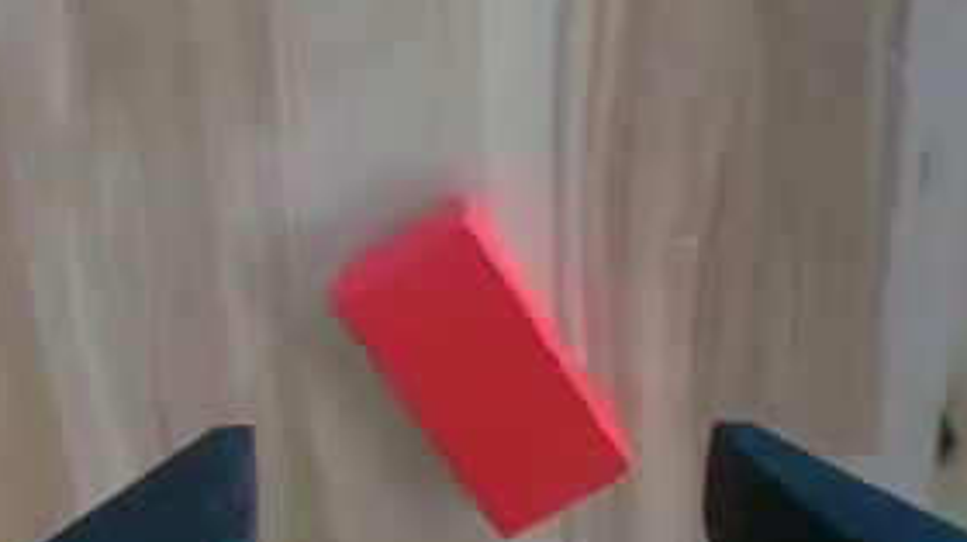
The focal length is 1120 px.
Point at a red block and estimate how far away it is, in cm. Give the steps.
Position in the image: (440, 312)
Edge pixels: (390, 239), (569, 502)
Apparent size = sqrt((569 - 390)**2 + (502 - 239)**2) = 318 px
Physical size ~ 6.3 cm
Distance = focal length * physical size / apparent size = 1120 * 6.3 / 318 = 22.2 cm
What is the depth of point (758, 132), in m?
0.21
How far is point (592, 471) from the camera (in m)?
0.22
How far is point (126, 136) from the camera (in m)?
0.21
